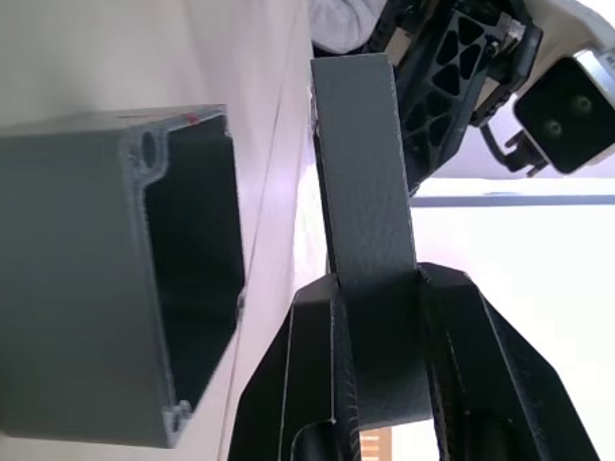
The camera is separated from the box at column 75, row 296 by 9.5 cm.
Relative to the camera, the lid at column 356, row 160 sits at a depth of 9.6 cm.
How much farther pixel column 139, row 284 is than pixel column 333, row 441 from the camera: 3.1 cm.
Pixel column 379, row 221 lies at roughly 9.6 cm from the camera.
